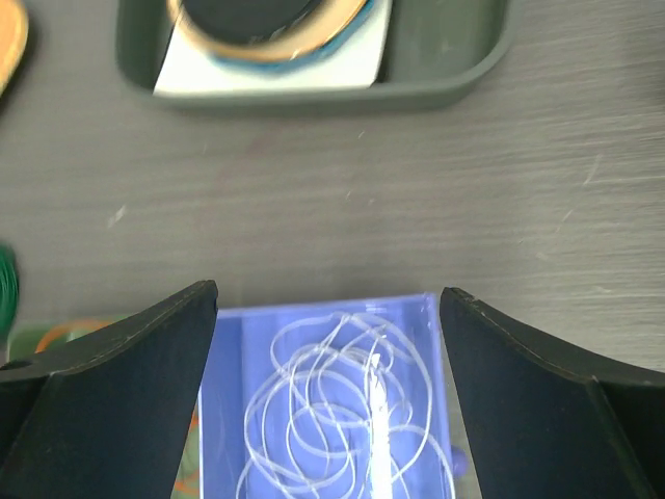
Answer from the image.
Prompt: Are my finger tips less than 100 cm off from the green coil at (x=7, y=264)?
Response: Yes.

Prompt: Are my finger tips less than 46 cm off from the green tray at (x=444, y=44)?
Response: Yes.

